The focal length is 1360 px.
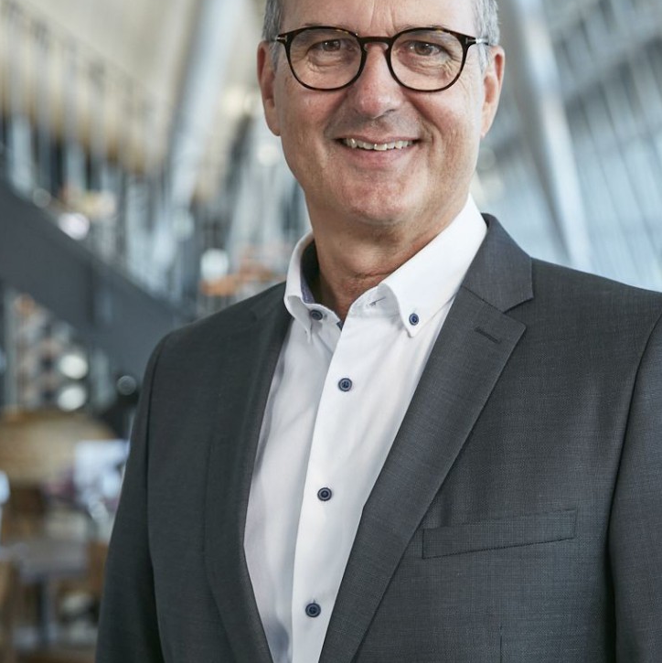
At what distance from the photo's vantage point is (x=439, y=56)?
4.58 feet

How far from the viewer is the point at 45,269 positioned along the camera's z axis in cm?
795

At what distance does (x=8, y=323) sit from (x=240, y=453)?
14297 millimetres

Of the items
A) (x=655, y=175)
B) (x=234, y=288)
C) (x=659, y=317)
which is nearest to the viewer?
(x=659, y=317)

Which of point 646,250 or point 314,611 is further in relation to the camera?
point 646,250

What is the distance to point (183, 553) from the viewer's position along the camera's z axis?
152 centimetres

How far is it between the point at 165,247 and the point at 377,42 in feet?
31.0

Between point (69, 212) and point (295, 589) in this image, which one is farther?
point (69, 212)

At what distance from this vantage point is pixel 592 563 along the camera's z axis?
50.3 inches

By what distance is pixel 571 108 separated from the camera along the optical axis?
2239cm

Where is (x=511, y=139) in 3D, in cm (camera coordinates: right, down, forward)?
(388, -412, 2901)

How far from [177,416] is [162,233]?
1147 centimetres

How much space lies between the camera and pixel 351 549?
136cm

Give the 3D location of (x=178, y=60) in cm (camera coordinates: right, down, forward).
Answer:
(-205, -364, 1822)

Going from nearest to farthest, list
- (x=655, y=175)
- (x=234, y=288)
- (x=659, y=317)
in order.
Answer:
(x=659, y=317), (x=234, y=288), (x=655, y=175)

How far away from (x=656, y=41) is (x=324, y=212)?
1544cm

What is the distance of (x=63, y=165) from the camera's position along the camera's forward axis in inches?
758

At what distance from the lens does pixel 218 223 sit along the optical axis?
997cm

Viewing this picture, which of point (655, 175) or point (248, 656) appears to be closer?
point (248, 656)

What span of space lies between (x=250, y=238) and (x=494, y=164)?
16.1 metres

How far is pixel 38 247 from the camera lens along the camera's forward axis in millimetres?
7892

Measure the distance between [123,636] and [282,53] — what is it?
717mm

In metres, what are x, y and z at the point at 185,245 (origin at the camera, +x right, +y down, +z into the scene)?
(-1.61, -0.95, 15.10)
